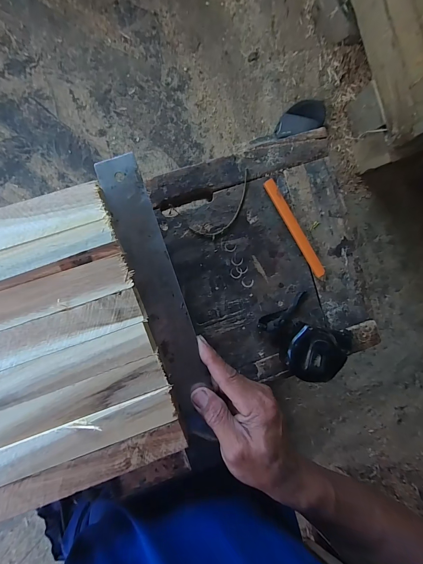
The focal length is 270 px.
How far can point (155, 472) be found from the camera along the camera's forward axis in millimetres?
257

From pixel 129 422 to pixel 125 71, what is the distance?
0.821 meters

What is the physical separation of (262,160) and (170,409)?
26.2cm

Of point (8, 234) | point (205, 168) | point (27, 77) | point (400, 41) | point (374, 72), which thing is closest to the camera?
point (8, 234)

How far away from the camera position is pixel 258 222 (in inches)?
11.47

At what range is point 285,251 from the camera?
297 millimetres

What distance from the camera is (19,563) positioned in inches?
30.66

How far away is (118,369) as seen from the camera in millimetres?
224

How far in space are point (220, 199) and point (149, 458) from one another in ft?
0.838

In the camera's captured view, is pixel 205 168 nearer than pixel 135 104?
Yes

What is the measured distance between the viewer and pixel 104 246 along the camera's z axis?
21.6cm

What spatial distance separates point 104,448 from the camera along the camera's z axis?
22.7 centimetres

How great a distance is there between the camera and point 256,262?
0.962 ft

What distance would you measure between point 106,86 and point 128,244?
2.223 ft

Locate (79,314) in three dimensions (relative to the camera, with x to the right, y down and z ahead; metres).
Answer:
(-0.108, 0.026, 0.217)

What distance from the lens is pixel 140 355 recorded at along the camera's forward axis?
0.226 metres

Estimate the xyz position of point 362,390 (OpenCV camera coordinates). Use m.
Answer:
(0.458, 0.329, 0.808)

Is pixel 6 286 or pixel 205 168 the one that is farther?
pixel 205 168

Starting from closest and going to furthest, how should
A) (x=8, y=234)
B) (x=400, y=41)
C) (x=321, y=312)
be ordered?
1. (x=8, y=234)
2. (x=321, y=312)
3. (x=400, y=41)

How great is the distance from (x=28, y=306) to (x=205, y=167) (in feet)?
0.683

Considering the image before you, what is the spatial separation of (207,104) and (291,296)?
65.5 cm

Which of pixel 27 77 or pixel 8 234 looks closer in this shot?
pixel 8 234

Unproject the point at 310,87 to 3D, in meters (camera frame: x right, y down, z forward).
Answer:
(0.261, -0.514, 0.704)
